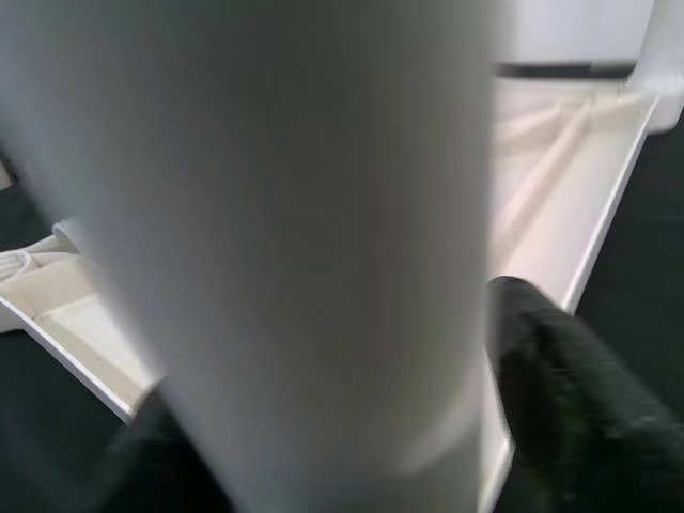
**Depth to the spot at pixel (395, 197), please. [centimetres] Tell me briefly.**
6.3 cm from the camera.

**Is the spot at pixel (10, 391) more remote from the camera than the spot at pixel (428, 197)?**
Yes

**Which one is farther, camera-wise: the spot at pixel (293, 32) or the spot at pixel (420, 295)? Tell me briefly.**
The spot at pixel (420, 295), I'd say.

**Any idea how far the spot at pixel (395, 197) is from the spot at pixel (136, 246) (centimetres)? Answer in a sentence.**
The distance is about 3.8 cm.

